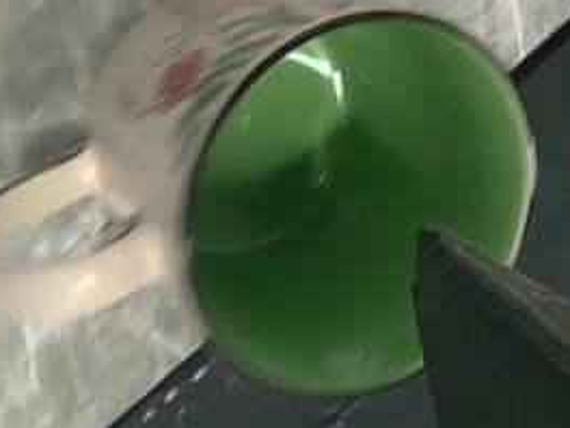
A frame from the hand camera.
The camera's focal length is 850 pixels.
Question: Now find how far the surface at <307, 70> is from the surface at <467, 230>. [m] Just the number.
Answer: 0.087

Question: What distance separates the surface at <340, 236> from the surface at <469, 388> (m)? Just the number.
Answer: 0.170

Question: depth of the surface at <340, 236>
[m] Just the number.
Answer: 0.292

